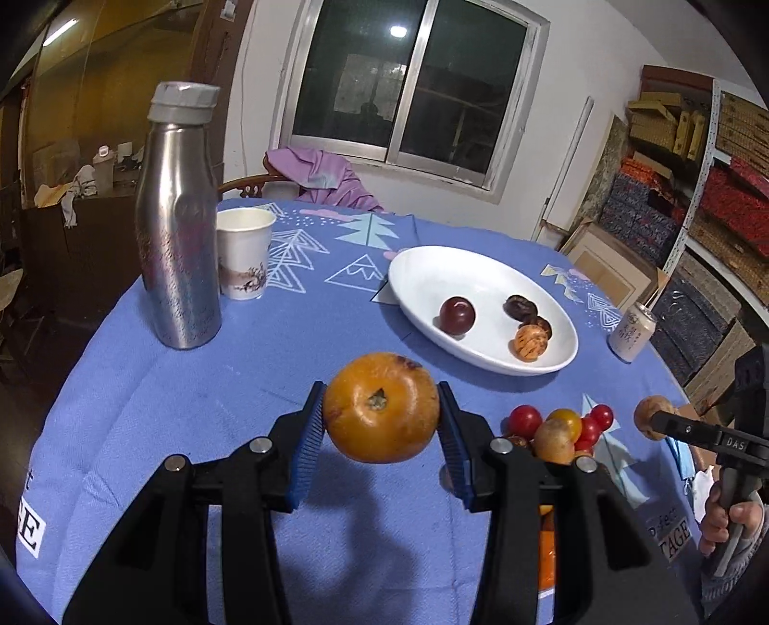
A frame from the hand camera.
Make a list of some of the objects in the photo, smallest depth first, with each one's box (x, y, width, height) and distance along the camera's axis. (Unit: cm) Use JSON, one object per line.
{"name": "stainless steel bottle", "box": [136, 82, 85, 268], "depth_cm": 15.4}
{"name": "yellow cherry tomato", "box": [547, 408, 35, 35], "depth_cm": 21.2}
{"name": "red cherry tomato", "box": [507, 405, 36, 35], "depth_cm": 21.4}
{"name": "red cherry tomato", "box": [577, 416, 25, 33], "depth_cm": 21.5}
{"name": "red cherry tomato", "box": [589, 404, 25, 28], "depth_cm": 23.5}
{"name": "white paper cup", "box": [217, 207, 59, 93], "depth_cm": 24.8}
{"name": "dark red grape", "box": [439, 297, 36, 39], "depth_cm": 28.9}
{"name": "white oval plate", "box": [388, 246, 190, 130], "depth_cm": 38.9}
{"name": "purple jacket", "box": [267, 148, 117, 64], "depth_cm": 97.8}

